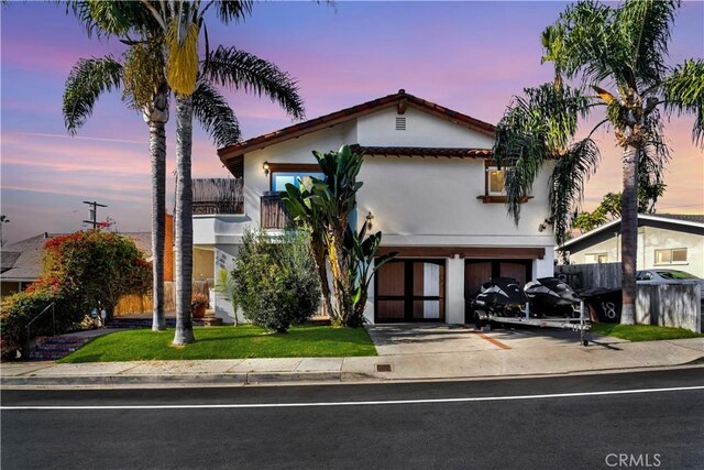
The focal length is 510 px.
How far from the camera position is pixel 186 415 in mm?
7477

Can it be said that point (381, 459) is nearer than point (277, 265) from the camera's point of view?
Yes

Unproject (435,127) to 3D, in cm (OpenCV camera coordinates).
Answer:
(287, -373, 1772)

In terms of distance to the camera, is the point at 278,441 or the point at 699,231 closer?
the point at 278,441

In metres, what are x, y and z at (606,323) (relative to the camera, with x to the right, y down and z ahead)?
(7.90, 2.73, 15.91)

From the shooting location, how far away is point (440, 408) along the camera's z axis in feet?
24.4

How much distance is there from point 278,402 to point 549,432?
13.4 ft

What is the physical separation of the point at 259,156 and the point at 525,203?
9.24m

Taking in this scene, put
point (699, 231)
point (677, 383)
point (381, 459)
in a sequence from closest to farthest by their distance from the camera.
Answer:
point (381, 459) → point (677, 383) → point (699, 231)

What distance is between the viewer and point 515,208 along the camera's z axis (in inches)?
606

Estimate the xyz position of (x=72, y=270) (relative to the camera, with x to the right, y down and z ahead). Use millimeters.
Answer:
(-8399, 1056, 15375)

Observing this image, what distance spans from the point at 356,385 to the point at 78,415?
14.8 ft

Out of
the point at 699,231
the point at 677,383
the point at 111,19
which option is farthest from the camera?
the point at 699,231

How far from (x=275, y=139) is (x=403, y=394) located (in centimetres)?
1112

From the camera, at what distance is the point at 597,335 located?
44.2ft

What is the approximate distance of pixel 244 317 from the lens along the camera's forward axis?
16.2 meters

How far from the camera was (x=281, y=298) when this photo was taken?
13430mm

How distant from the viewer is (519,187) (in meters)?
14.9

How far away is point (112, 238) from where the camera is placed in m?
16.8

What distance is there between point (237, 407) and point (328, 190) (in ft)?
25.9

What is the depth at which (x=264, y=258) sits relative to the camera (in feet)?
47.0

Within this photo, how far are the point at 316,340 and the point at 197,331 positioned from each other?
3.95m

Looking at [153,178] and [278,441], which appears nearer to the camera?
[278,441]
